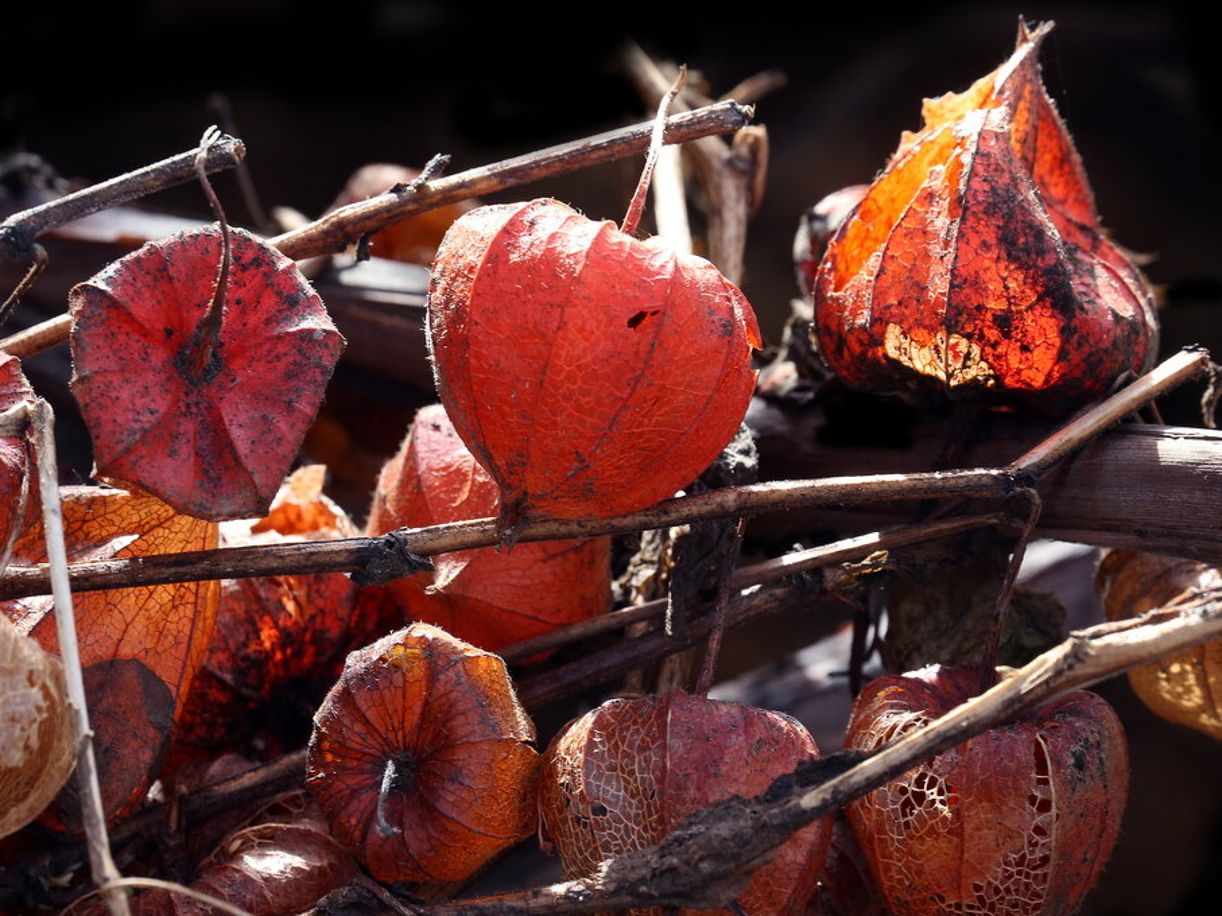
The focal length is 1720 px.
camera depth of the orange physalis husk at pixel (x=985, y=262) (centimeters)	26.0
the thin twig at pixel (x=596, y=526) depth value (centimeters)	25.3
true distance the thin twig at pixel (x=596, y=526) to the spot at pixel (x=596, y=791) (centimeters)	3.9
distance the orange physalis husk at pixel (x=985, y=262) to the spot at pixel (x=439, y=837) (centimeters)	11.8
